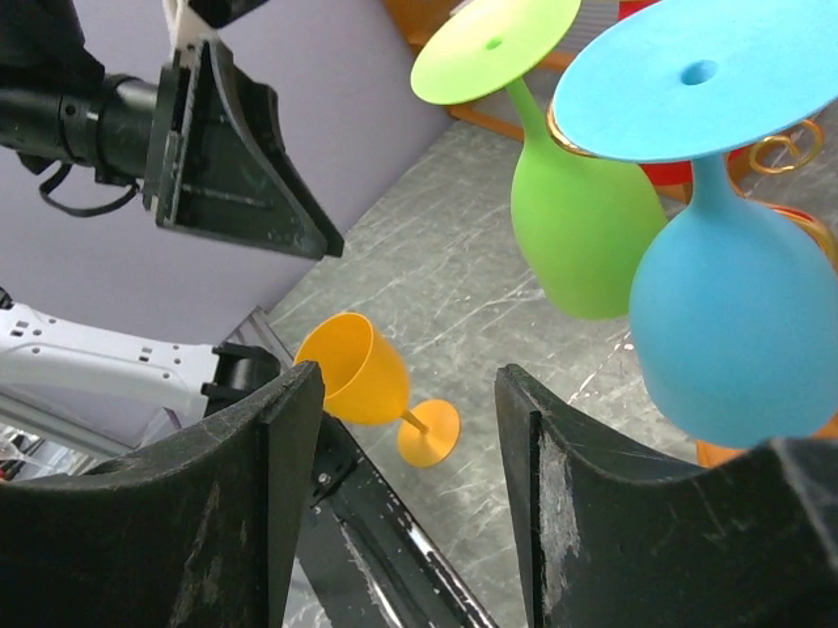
Given the gripper's current pointing direction, how far ahead of the fingertips is the stem at <423, 431>? Tell me briefly.

161 mm or so.

